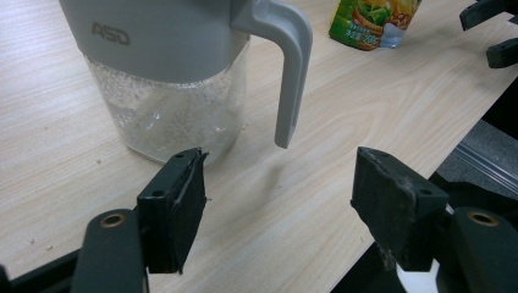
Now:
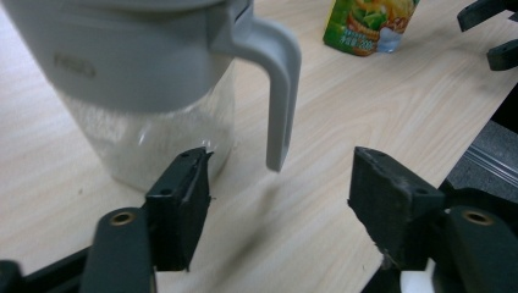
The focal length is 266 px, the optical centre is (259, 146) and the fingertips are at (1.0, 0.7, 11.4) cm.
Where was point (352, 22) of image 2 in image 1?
[357, 17]
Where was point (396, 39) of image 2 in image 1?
[399, 35]
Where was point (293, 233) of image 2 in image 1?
[298, 206]
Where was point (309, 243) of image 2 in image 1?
[312, 215]
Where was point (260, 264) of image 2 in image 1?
[267, 231]
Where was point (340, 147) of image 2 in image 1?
[342, 132]
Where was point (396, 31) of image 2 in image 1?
[399, 27]
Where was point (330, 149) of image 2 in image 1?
[333, 133]
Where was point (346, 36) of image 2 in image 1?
[351, 30]
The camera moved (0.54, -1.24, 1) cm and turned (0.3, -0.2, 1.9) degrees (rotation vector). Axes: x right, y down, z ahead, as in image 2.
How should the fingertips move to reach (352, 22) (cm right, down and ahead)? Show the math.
Same point in image 1: (357, 17)
Lens distortion: small
Corrected for the turn = (357, 17) rotated by (-0.3, 0.2, -1.9) degrees = (353, 15)
Shift in y = 15 − 22 = -7 px, too small to triangulate
Depth by eye ≈ 25.4 cm
Right of the camera ≈ 9.0 cm
Down from the camera ≈ -12.0 cm
From the fingertips = (right, down, depth) − fingertips = (9.0, -12.0, 25.4) − (1.0, 0.7, 11.4) = (8.0, -12.7, 14.0) cm
Would the fingertips close on that exact spot? no
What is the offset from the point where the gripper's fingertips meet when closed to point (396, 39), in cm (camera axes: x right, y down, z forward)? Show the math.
Same point in image 1: (399, 35)
Lens distortion: small
Corrected for the turn = (399, 35) rotated by (-0.3, 0.2, -1.9) degrees = (396, 32)
Shift in y = 32 − 39 = -7 px, too small to triangulate
Depth by eye ≈ 27.1 cm
Right of the camera ≈ 14.1 cm
Down from the camera ≈ -11.0 cm
From the fingertips = (right, down, depth) − fingertips = (14.1, -11.0, 27.1) − (1.0, 0.7, 11.4) = (13.1, -11.7, 15.7) cm
Would the fingertips close on that exact spot? no
